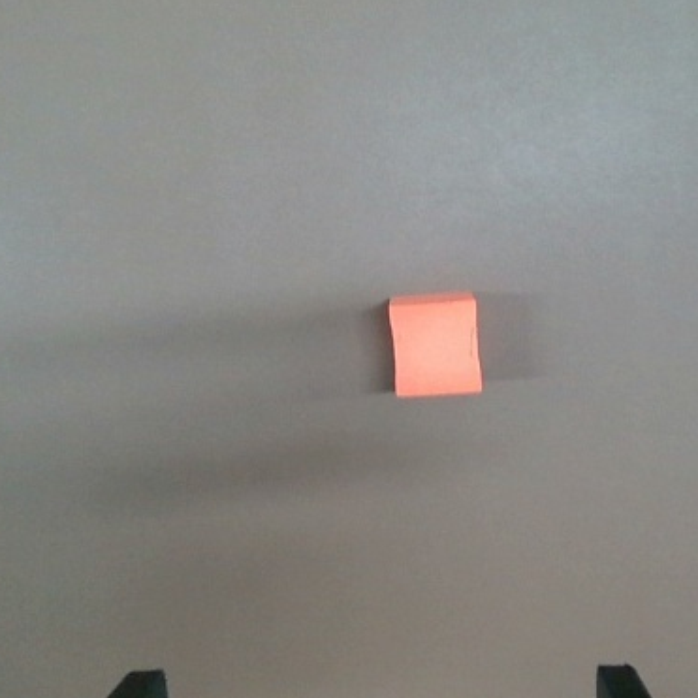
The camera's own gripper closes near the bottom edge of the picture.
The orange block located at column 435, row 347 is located 36 cm from the end effector's fingertips.
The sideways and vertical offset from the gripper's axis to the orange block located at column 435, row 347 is 2 cm right and 7 cm up.
